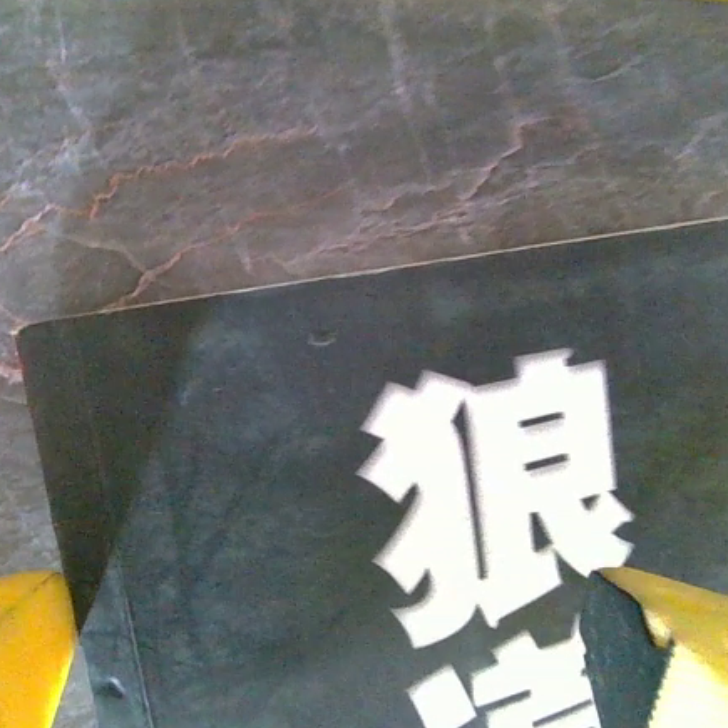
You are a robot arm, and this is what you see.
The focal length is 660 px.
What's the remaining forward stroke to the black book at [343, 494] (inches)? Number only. 0.6
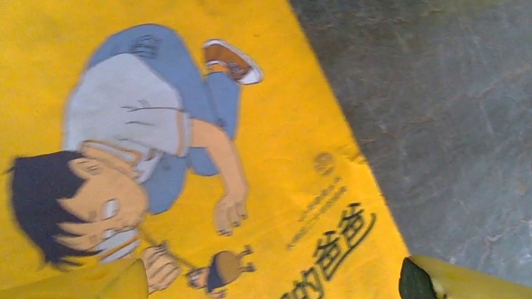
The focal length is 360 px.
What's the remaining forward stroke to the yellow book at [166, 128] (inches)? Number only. 1.5
